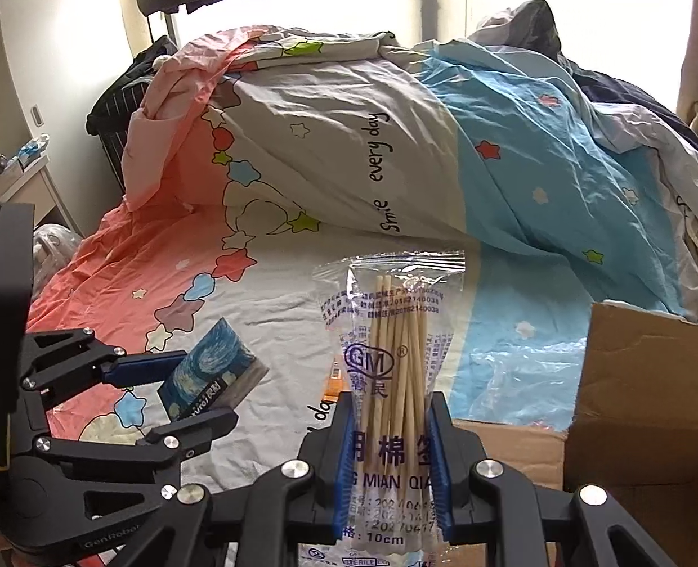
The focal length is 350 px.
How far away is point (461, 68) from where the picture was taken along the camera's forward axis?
0.451 m

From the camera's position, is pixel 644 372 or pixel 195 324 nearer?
pixel 644 372

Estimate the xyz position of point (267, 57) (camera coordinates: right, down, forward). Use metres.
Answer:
(-0.164, -0.427, 0.539)

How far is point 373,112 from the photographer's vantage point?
484mm

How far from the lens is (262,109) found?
1.716 feet

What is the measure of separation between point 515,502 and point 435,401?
1.95 inches

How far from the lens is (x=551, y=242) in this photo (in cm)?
44.9

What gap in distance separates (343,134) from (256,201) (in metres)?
0.234

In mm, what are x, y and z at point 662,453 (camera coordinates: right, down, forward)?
(259, 137, 170)

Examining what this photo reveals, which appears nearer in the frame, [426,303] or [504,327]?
[426,303]

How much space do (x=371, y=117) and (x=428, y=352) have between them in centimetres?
46.2

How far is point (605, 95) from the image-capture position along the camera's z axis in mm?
448

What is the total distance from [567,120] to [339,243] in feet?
1.364

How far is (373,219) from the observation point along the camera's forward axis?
0.545 meters

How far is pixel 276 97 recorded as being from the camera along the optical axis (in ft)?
1.763

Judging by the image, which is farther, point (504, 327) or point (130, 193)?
point (130, 193)

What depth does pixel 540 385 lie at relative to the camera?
1.079ft

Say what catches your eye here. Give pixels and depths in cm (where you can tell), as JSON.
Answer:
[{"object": "open cardboard box", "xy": [670, 437], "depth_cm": 15.4}, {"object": "orange tube", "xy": [335, 381]}, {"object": "piled duvet", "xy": [388, 144], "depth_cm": 48.2}, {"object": "side cabinet", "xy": [11, 178]}]
